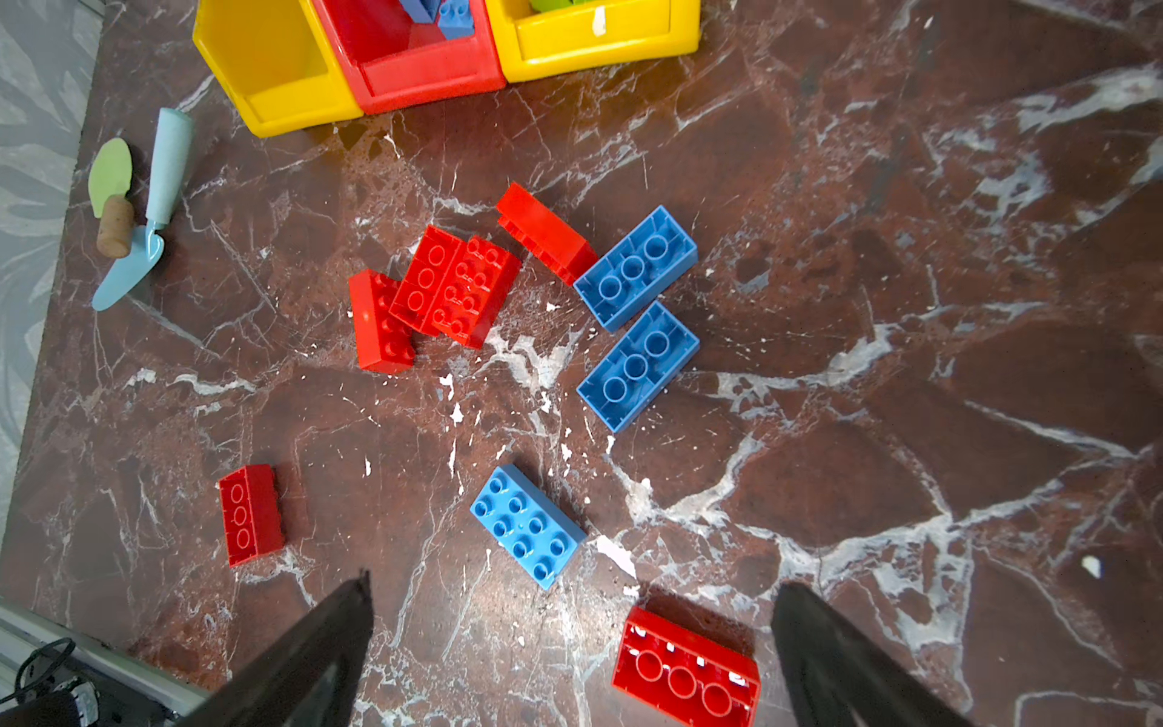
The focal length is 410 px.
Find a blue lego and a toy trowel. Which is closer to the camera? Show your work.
Blue lego: pixel (656, 346), depth ≈ 22.7 cm
Toy trowel: pixel (175, 127), depth ≈ 39.5 cm
Comparison: 22.7 < 39.5
Closer: blue lego
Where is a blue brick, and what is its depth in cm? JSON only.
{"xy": [656, 253], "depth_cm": 23.7}
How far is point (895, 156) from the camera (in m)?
0.212
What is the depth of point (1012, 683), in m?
0.174
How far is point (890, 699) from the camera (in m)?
0.062
